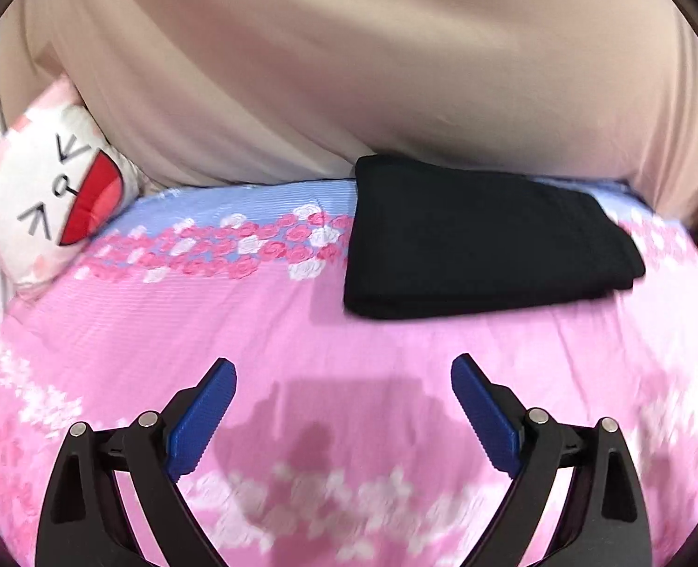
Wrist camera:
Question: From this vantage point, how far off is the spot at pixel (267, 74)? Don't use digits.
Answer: Twenty-five centimetres

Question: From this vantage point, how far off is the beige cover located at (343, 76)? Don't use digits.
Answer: Twenty-four centimetres

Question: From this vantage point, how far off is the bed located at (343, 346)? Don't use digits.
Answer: Twenty centimetres

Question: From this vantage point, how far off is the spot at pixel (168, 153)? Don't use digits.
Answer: Thirty-six centimetres

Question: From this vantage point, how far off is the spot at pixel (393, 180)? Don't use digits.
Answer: Twenty-eight centimetres

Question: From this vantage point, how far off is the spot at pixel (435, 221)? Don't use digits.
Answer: Twenty-three centimetres

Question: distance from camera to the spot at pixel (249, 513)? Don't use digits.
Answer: Twelve centimetres

